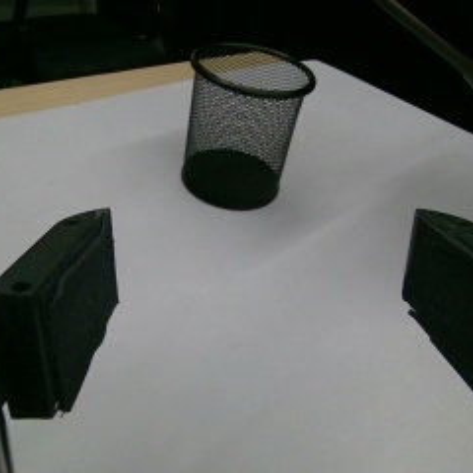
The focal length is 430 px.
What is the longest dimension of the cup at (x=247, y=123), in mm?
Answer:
Probably 130 mm.
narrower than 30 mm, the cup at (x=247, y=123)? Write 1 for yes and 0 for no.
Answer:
0
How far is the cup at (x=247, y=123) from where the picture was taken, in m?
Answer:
Estimated at 0.289 m.
